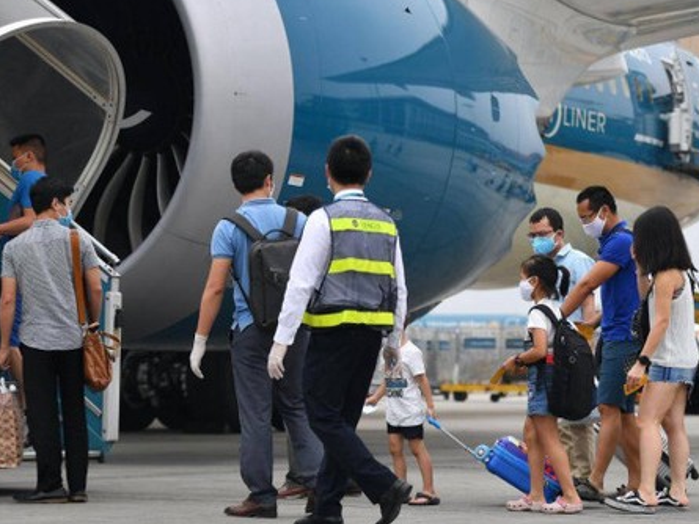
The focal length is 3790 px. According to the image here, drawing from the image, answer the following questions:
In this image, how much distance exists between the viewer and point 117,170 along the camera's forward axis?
25.3m

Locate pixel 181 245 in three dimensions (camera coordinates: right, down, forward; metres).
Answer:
(-1.00, -0.10, 22.60)

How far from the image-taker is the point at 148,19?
81.3 feet

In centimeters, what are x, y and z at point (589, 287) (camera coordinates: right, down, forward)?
(119, 13, 1882)

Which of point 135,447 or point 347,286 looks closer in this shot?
point 347,286

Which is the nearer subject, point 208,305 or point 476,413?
point 208,305

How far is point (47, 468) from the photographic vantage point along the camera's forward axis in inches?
713

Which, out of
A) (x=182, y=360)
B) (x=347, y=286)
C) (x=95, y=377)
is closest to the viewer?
(x=347, y=286)

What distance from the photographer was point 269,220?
17566 mm

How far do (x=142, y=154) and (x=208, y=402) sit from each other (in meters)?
11.7

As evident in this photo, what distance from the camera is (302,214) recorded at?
60.4ft

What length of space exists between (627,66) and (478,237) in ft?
50.8

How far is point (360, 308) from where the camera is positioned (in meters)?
15.4

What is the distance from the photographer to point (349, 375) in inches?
611

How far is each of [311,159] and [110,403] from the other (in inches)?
150

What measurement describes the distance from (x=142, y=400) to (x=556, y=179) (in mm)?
5423

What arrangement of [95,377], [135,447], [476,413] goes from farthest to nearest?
[476,413]
[135,447]
[95,377]

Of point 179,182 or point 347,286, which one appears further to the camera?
point 179,182

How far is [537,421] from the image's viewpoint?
59.3 ft

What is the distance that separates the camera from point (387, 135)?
24.0 m

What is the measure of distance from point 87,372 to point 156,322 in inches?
220

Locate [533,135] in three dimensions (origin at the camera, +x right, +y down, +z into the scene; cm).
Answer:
(137, -94, 2815)

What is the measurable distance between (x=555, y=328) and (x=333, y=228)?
9.51 ft
